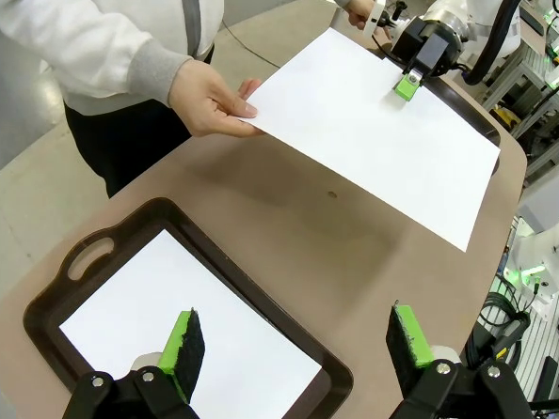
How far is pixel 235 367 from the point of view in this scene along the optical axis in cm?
41.4

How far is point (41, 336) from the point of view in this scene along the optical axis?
0.357 meters

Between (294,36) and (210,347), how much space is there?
89.22 inches

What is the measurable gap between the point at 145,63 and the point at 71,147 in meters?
1.393

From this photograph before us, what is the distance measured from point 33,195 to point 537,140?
3127 millimetres

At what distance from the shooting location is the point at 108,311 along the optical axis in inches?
15.90

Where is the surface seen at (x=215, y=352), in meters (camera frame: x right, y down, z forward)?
(-0.086, 0.189, 0.417)

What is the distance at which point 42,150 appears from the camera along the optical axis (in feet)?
4.586

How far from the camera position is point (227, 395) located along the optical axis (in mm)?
395

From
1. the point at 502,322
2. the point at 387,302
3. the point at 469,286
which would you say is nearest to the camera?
the point at 387,302

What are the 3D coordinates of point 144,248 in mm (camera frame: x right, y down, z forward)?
(-192, 55, 455)

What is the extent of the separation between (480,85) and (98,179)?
2.928 m

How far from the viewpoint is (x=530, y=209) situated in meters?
1.803

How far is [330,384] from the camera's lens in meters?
0.430

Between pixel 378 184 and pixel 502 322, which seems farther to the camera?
pixel 502 322

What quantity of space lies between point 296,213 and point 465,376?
17.61 inches

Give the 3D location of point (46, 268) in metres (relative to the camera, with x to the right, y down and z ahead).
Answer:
(-0.338, 0.084, 0.407)

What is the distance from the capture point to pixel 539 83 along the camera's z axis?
1.516 meters

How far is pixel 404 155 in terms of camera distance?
38.7 centimetres

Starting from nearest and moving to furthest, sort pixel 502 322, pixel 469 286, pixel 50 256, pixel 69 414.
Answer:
pixel 69 414 < pixel 50 256 < pixel 469 286 < pixel 502 322

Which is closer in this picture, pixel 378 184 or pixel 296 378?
pixel 378 184

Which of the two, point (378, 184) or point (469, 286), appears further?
point (469, 286)

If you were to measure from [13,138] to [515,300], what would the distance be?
7.355 feet
